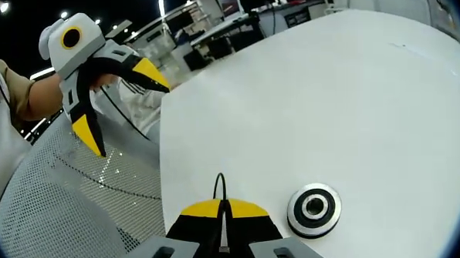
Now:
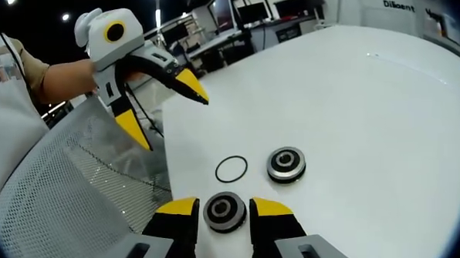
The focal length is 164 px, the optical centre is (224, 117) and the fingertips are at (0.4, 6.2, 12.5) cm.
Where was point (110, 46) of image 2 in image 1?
[69, 53]
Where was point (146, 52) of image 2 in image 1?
[106, 51]
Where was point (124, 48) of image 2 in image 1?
[84, 52]
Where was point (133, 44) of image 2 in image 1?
[93, 46]
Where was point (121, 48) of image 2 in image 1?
[81, 53]
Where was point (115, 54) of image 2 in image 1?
[76, 59]
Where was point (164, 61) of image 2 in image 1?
[123, 56]
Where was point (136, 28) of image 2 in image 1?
[93, 30]
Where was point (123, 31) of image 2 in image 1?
[79, 36]
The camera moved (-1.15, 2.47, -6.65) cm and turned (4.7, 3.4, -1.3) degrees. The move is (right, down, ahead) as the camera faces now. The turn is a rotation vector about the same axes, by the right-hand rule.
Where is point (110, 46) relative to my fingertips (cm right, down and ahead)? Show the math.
Match in image 1: (69, 53)
Lens distortion: too large to triangulate
Depth ≈ 14.4 cm
Right of the camera ≈ -13.3 cm
Down from the camera ≈ -8.4 cm
Offset = (right, down, depth) - fingertips = (-13.3, -8.4, 14.4) - (0.4, 6.2, 12.5) = (-13.7, -14.6, 1.9) cm
If I closed now, would that point be between the fingertips? no
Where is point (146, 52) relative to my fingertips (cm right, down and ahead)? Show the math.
Match in image 1: (106, 51)
Lens distortion: too large to triangulate
Depth ≈ 18.5 cm
Right of the camera ≈ -10.2 cm
Down from the camera ≈ -8.6 cm
Offset = (right, down, depth) - fingertips = (-10.2, -8.6, 18.5) - (0.4, 6.2, 12.5) = (-10.6, -14.8, 6.0) cm
If I closed now, would that point be between the fingertips? no
